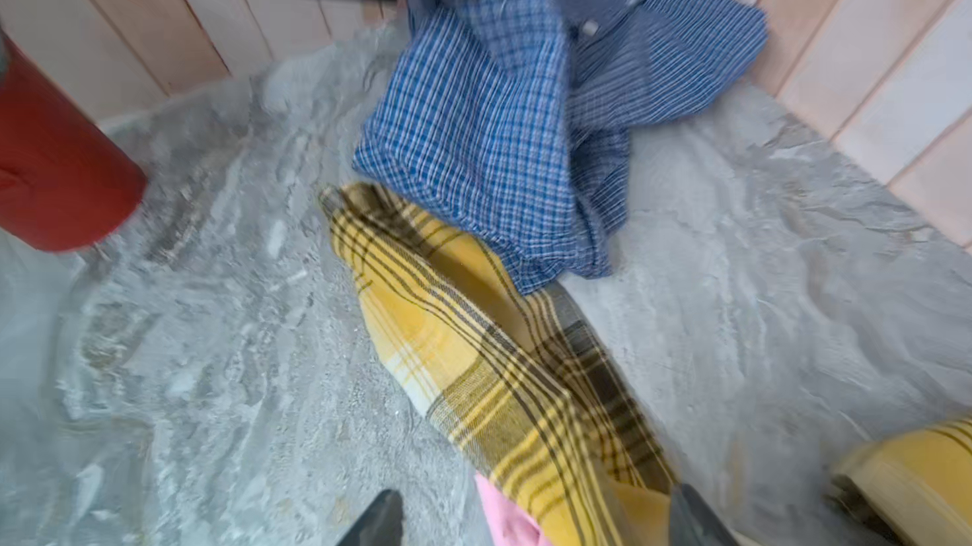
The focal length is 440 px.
<question>With the photo rotated by two full turns, is the plaid located at (497, 358) to the right or left of the red cup located at (26, 163)?</question>
<answer>right</answer>
<question>The arm must reach the plaid located at (497, 358), starting from the red cup located at (26, 163); which direction across the image is that, right or left?</question>
<answer>right</answer>
<question>If you slide a card upward over the picture from the bottom, which of the red cup located at (26, 163) or the plaid located at (497, 358) disappears sooner?</question>
<answer>the plaid</answer>
